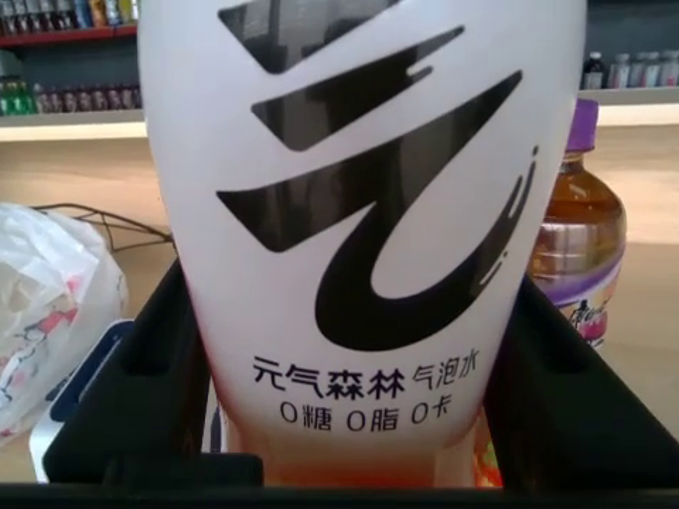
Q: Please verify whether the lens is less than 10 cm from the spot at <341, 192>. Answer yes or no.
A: yes
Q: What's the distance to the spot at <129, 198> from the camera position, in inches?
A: 27.5 in
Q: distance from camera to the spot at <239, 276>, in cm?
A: 7.0 cm
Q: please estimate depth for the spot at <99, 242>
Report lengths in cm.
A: 45.3 cm
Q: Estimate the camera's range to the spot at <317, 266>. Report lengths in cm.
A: 6.6 cm
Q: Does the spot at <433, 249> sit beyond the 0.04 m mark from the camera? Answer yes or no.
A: yes
